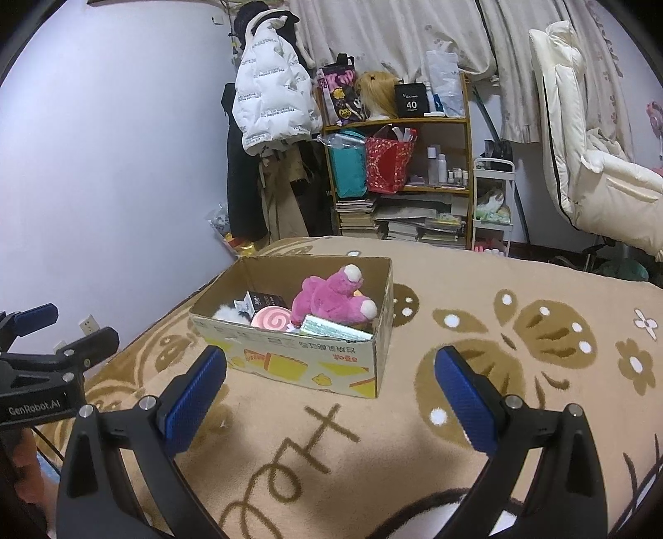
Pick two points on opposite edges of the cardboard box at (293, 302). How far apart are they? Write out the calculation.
Real size ~ 17.9 cm
Edges: (282, 381), (300, 255)
Apparent size = sqrt((300 - 282)**2 + (381 - 255)**2) = 127 px
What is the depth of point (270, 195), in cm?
122.4
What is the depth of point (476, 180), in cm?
100.2
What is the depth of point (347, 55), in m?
0.91
